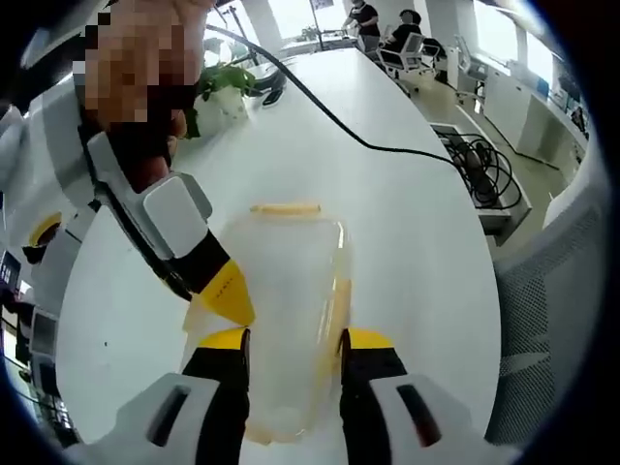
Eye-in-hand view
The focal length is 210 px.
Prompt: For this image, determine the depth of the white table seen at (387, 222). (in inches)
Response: About 9 inches.

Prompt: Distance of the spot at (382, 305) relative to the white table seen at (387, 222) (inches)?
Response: About 4 inches.

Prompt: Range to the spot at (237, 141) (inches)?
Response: About 16 inches.

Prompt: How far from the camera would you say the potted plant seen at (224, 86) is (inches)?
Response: About 15 inches.

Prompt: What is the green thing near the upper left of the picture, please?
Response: A potted plant

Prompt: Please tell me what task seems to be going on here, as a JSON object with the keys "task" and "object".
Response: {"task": "handling an object with grippers", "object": "clear, shallow rectangular item with yellowish edges"}

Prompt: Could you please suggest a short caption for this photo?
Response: Grippers working at an office table

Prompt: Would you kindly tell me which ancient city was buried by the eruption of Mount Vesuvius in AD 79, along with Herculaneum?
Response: Pompeii

